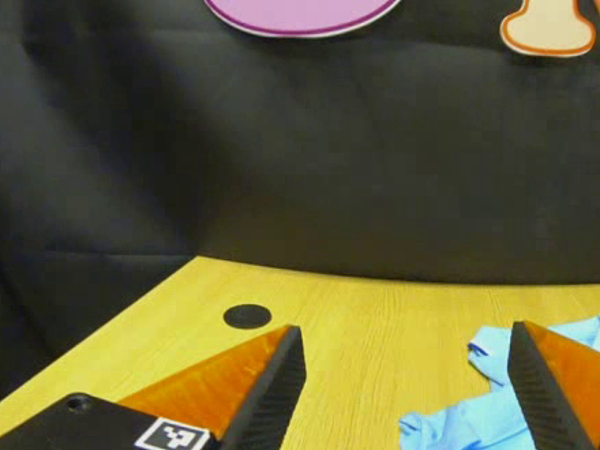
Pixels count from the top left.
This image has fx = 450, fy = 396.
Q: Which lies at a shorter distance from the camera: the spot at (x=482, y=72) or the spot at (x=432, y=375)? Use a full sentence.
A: Looking at the spot at (x=482, y=72) and the spot at (x=432, y=375), the camera sits closer to the spot at (x=432, y=375).
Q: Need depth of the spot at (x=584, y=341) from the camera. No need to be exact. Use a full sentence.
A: The image puts the spot at (x=584, y=341) at a depth of 360 millimetres.
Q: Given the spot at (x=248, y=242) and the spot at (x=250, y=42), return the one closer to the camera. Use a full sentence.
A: From the camera's viewpoint, the closer of the spot at (x=248, y=242) and the spot at (x=250, y=42) is the spot at (x=250, y=42).
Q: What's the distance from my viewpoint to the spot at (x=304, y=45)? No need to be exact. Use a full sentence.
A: Seen from the camera, the spot at (x=304, y=45) lies at a depth of 453 millimetres.
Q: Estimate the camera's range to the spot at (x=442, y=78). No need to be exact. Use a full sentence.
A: The estimated depth of the spot at (x=442, y=78) from the camera is 427 millimetres.
